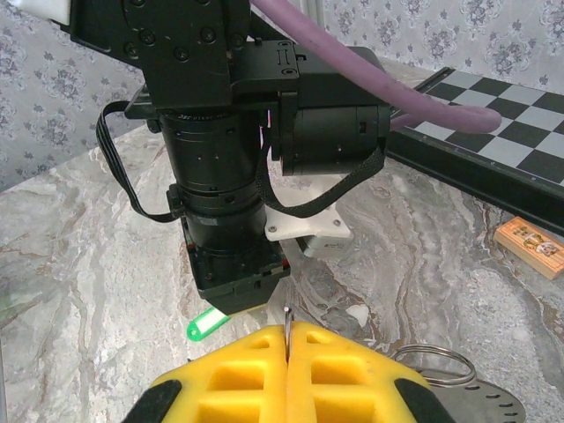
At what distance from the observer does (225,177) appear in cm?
19.5

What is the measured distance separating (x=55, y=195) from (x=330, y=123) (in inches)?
19.74

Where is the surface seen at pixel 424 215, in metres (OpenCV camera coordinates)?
(0.154, 0.004, 0.374)

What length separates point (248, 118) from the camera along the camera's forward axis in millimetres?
180

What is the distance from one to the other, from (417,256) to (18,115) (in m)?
0.64

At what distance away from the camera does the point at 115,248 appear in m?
0.42

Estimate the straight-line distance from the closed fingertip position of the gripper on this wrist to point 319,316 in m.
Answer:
0.23

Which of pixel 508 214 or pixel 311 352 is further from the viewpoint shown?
pixel 508 214

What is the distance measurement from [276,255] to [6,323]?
1.074ft

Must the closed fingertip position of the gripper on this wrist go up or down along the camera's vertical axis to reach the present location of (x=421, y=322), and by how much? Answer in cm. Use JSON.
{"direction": "down", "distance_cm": 6.0}

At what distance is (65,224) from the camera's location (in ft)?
1.52

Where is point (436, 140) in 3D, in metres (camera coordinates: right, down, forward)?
(0.177, -0.082, 0.395)

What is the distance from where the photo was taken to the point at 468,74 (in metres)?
0.49

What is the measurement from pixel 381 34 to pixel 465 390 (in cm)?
65.2

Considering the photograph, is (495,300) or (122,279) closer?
(495,300)

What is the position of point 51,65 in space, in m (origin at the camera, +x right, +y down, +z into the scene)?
(-0.373, -0.236, 0.548)

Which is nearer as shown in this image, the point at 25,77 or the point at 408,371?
the point at 408,371

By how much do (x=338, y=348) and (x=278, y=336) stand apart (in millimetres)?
16

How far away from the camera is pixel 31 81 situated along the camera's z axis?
1.780 ft

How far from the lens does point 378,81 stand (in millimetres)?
121

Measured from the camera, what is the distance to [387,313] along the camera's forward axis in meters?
0.30

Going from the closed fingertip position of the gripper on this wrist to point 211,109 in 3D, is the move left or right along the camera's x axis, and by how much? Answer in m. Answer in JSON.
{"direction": "left", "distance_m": 0.036}

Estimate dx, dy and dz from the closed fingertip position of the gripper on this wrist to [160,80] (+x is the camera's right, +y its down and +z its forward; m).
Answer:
(-0.052, -0.090, 0.049)

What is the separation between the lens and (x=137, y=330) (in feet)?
1.09

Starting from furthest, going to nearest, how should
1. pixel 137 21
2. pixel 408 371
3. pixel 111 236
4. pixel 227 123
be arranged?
pixel 111 236 > pixel 227 123 > pixel 137 21 > pixel 408 371

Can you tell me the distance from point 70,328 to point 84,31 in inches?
12.44

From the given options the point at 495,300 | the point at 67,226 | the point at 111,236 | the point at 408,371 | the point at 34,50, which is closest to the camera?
the point at 408,371
